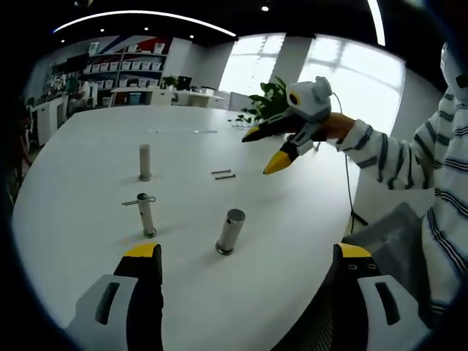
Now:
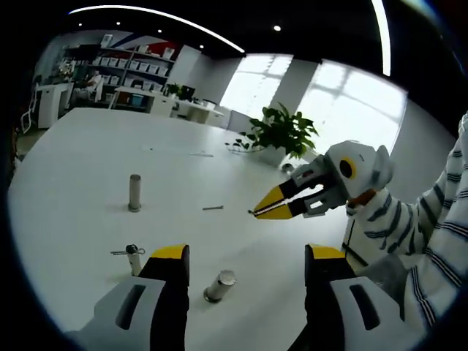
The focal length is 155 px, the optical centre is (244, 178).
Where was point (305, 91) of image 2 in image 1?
[302, 66]
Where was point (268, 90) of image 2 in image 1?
[265, 69]
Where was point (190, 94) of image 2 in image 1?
[187, 83]
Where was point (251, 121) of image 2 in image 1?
[251, 97]
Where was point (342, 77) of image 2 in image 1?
[338, 49]
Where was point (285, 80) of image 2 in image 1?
[281, 58]
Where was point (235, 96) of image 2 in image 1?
[232, 79]
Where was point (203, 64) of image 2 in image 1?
[196, 53]
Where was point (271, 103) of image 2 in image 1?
[270, 81]
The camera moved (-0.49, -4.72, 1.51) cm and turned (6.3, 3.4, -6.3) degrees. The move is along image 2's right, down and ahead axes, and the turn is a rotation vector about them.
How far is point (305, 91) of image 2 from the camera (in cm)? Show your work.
In image 1: (302, 66)
Lens distortion: too large to triangulate
Depth ≈ 232.1 cm
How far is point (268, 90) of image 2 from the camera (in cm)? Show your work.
In image 1: (265, 69)
Lens distortion: too large to triangulate
Depth ≈ 296.1 cm
